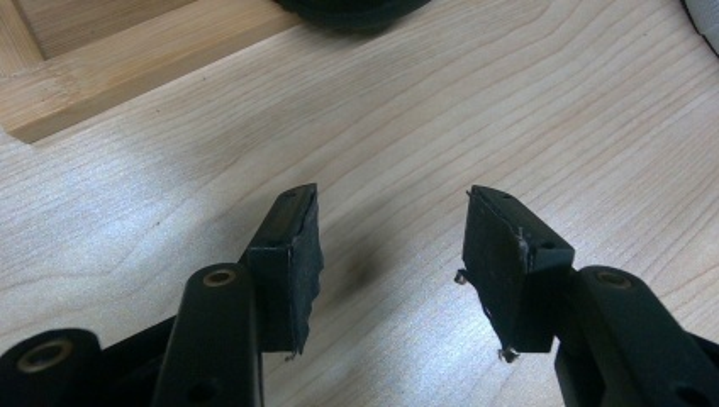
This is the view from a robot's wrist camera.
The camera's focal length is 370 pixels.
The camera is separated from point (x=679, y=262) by 153 millimetres.
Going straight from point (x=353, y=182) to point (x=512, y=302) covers 81 millimetres.
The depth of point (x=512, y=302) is 77 millimetres.
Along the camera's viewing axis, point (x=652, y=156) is 165 millimetres out.
